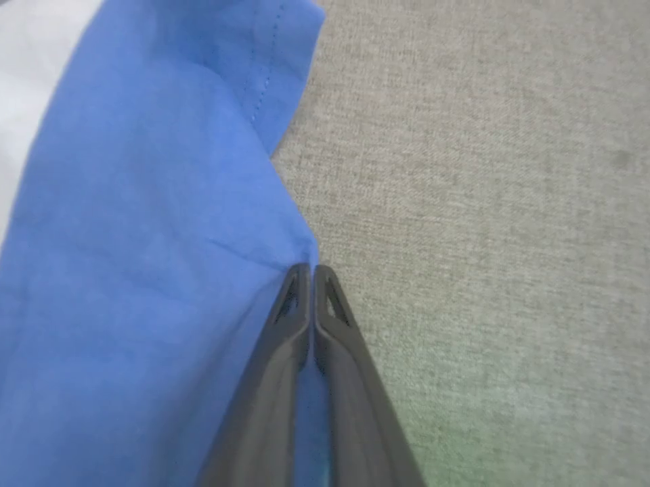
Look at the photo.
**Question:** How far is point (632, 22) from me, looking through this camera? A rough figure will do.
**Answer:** Roughly 13 cm.

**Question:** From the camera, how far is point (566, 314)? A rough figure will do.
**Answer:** Around 10 cm.

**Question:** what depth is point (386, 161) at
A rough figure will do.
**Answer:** 11 cm from the camera.

